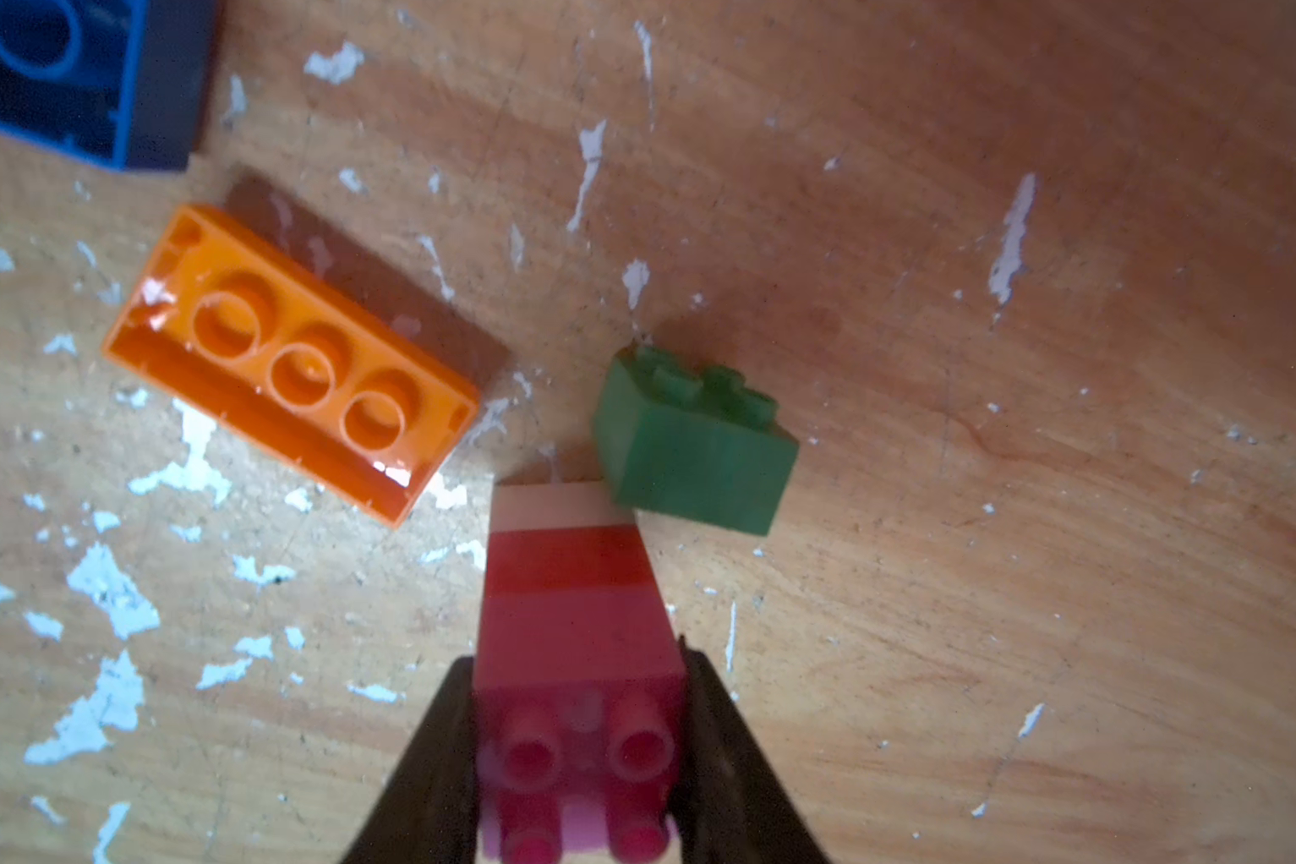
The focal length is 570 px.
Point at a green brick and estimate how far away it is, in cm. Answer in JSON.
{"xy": [696, 450], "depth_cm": 10.4}
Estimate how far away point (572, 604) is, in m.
0.094
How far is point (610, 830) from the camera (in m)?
0.084
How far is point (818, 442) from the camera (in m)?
0.143
